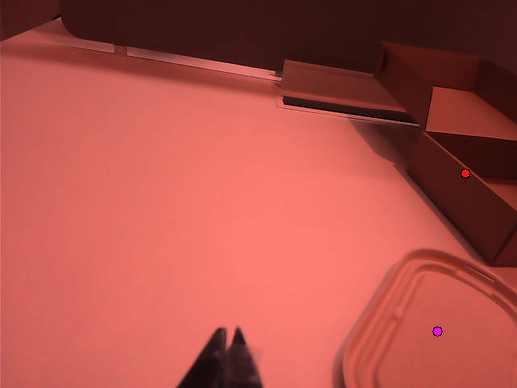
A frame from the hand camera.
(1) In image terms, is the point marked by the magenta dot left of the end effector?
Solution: No
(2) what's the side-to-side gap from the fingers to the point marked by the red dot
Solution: Right: 23.1 cm
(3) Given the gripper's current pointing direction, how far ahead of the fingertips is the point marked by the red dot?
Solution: 31.2 cm
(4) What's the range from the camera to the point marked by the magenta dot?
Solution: 28.1 cm
